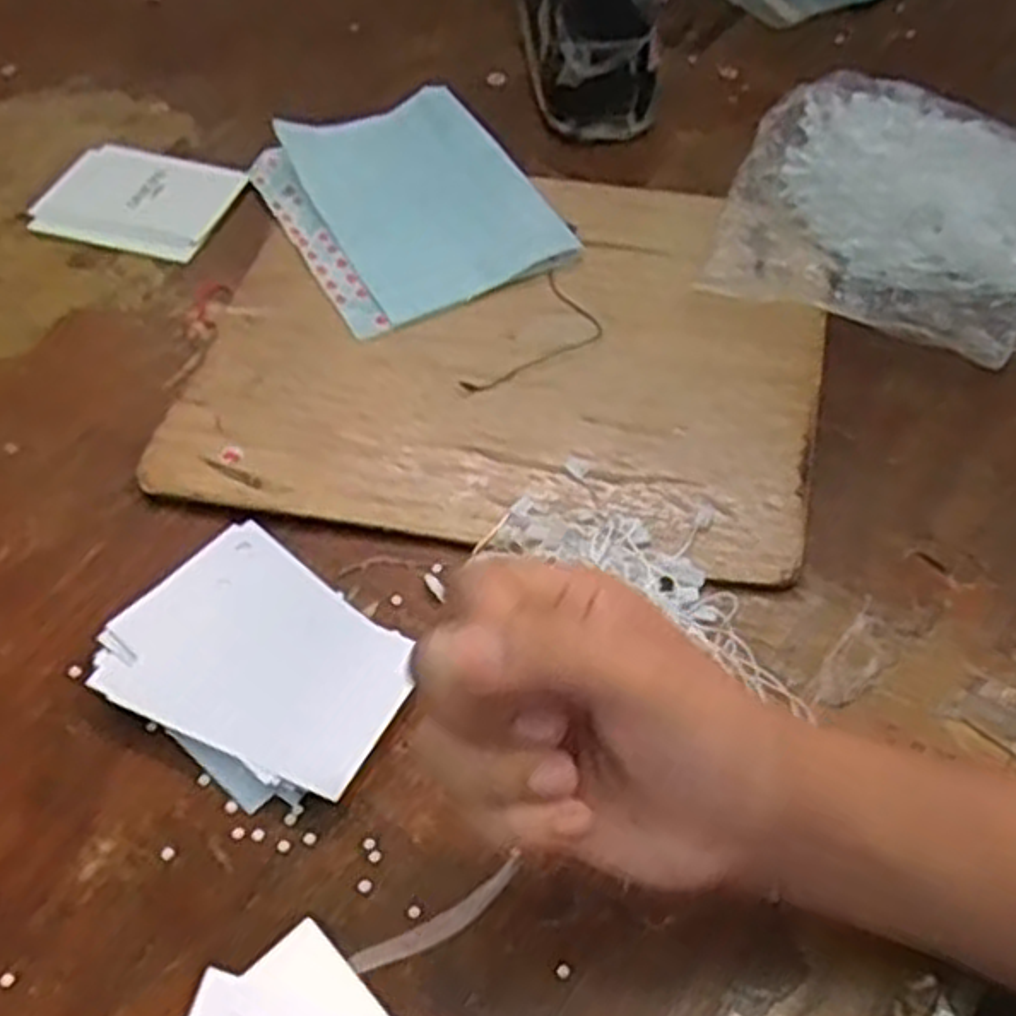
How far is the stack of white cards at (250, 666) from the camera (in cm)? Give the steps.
Edge pixels: (127, 607), (354, 780)
Real size ≈ 10.9 cm
Size in pixels = √((354 - 127)² + (780 - 607)²) = 285 px
Focal length ≈ 1110 px
Distance = focal length × real size / size in pixels = 1110 × 10.9 / 285 = 42.5 cm
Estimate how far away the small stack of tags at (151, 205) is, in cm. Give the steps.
Edge pixels: (28, 230), (248, 178)
Real size ≈ 12.1 cm
Size in pixels = √((248 - 28)² + (230 - 178)²) = 226 px
Distance = focal length × real size / size in pixels = 1110 × 12.1 / 226 = 59.4 cm
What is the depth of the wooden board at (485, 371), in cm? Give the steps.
Edge pixels: (211, 327), (819, 415)
Real size ≈ 29.2 cm
Size in pixels = √((819 - 211)² + (415 - 327)²) = 614 px
Distance = focal length × real size / size in pixels = 1110 × 29.2 / 614 = 52.8 cm
